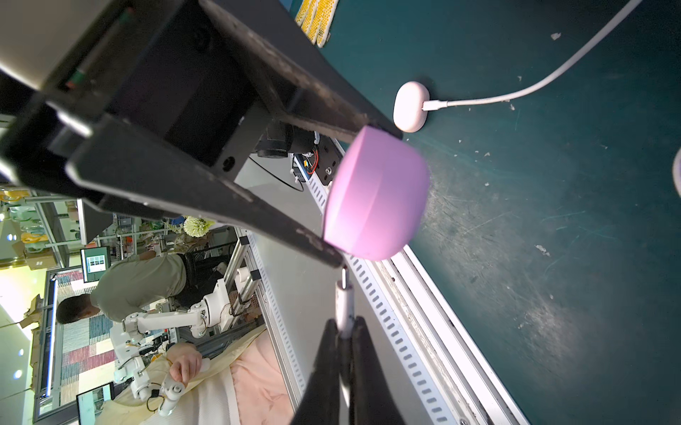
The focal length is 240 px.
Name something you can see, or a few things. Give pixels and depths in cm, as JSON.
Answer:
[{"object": "purple case", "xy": [376, 195], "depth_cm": 6.5}]

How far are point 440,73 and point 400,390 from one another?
0.43 metres

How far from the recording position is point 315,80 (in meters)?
0.08

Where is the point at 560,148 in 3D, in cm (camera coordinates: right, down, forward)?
(20.5, -4.4, 22.3)

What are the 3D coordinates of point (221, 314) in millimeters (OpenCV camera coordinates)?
(-455, 412, 908)

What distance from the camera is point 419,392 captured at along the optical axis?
349 millimetres

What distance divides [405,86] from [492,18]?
0.349ft

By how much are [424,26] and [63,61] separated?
356 millimetres

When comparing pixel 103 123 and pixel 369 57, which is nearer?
pixel 103 123

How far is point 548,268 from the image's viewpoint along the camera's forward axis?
0.769ft

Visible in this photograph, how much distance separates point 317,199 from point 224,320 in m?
0.72

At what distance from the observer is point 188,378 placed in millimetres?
818

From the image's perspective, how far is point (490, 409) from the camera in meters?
0.28

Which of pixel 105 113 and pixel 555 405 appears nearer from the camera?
pixel 105 113

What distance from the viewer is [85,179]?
0.06 metres

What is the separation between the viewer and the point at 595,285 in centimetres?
21.2

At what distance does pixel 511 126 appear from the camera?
0.25 meters

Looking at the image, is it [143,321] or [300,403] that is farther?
[143,321]
